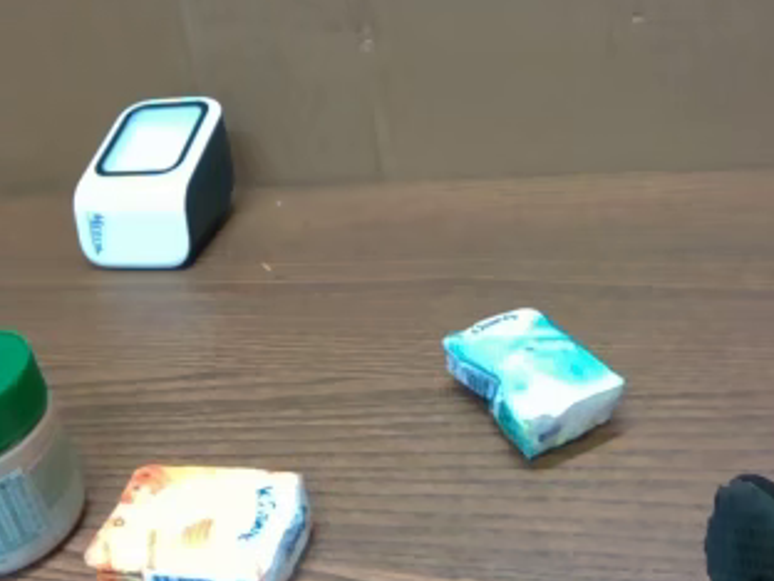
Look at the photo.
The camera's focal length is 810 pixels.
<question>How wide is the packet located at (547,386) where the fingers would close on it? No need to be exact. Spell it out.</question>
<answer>seven centimetres</answer>
